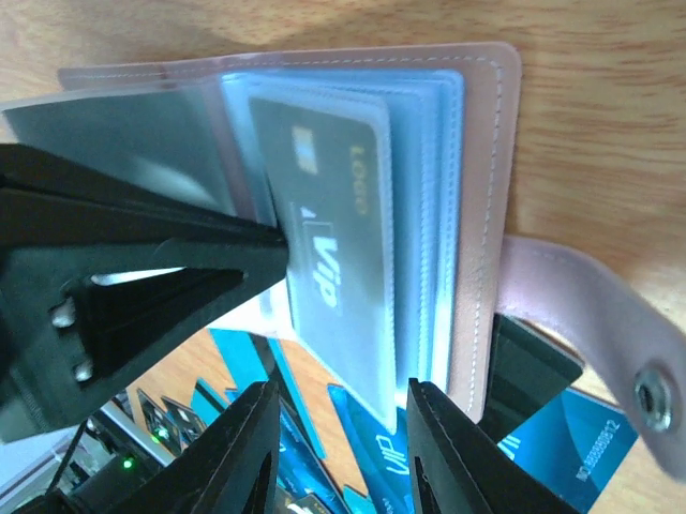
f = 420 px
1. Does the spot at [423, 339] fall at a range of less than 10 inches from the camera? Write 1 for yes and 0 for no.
1
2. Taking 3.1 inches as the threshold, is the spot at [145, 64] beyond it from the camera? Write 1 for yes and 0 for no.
1
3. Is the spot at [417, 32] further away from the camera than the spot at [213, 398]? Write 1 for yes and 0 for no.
0
